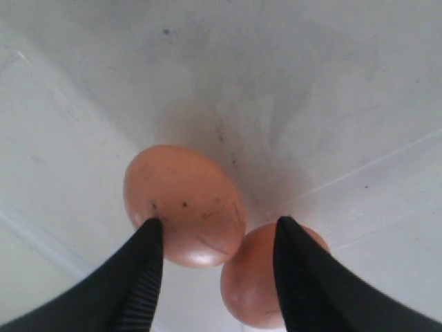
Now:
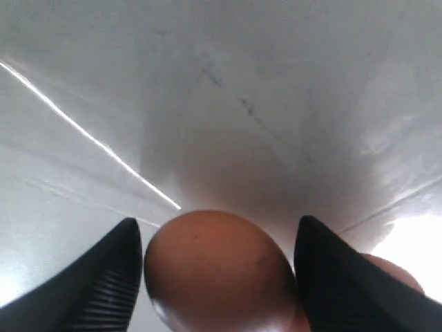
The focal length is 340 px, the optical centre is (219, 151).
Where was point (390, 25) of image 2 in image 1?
[321, 137]
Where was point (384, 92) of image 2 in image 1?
[310, 172]
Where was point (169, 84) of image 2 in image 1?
[193, 131]
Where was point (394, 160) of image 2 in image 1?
[307, 217]
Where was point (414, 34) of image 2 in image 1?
[331, 145]
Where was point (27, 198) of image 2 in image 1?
[36, 183]
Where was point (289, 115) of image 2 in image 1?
[256, 170]
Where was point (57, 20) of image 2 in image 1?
[145, 76]
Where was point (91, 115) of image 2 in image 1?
[131, 135]
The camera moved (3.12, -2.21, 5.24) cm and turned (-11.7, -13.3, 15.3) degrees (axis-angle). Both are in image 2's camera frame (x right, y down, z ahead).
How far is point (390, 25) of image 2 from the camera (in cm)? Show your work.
Match in image 1: (321, 137)
Lens distortion: small
With the camera's turn undone = (321, 137) rotated by (11.7, 13.3, -15.3) degrees = (402, 19)
Disparity in x = 402 − 390 = 12 px
Pixels from centre = 402 − 219 = 183 px
Depth = (focal length × move right − pixels from centre × move ahead) / disparity = (340 × 3.12 − 183 × 5.24) / 12 = (1060.8 − 958.92) / 12 = 101.88 / 12 = 8.5 cm
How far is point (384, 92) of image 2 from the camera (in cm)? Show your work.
Match in image 1: (310, 172)
Lens distortion: small
With the camera's turn undone = (310, 172) rotated by (11.7, 13.3, -15.3) degrees = (396, 62)
Disparity in y = 62 − 92 = -30 px
Pixels from centre = 62 − 151 = -89 px
Depth = (focal length × move down − pixels from centre × move ahead) / disparity = (340 × (-2.21) − (-89) × 5.24) / (-30) = (-751.4 − (-466.36)) / (-30) = -285.04 / (-30) = 9.5 cm
